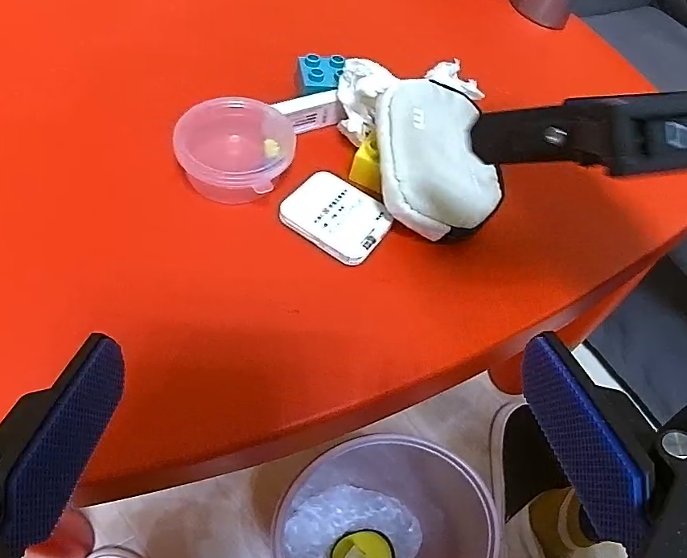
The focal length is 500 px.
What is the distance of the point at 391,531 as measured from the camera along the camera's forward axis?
0.553m

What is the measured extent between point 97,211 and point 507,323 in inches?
8.03

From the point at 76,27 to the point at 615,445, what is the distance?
0.390 m

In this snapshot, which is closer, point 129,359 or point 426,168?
point 129,359

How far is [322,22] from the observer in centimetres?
34.8

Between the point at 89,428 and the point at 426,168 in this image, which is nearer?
the point at 89,428

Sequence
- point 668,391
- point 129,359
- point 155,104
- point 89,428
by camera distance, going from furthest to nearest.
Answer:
1. point 668,391
2. point 155,104
3. point 129,359
4. point 89,428

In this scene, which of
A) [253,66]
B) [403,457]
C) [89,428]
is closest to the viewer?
[89,428]

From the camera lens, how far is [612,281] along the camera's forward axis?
10.58 inches

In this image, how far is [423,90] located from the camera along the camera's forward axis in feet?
0.791

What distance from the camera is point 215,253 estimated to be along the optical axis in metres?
0.218

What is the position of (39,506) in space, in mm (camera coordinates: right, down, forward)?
(-52, 42, 69)

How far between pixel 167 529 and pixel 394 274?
19.97 inches

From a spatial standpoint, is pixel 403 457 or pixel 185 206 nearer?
pixel 185 206

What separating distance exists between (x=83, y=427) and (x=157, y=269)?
127 millimetres

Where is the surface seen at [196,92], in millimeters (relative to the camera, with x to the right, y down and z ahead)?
(-90, -112, 276)

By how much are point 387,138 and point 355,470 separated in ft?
1.459

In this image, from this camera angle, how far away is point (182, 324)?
197mm

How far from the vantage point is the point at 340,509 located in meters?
0.564

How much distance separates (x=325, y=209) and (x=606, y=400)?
0.566ft

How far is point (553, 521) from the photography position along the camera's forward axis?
519 mm

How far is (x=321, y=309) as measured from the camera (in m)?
0.214

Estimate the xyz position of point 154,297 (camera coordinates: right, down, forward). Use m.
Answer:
(-0.080, 0.009, 0.200)
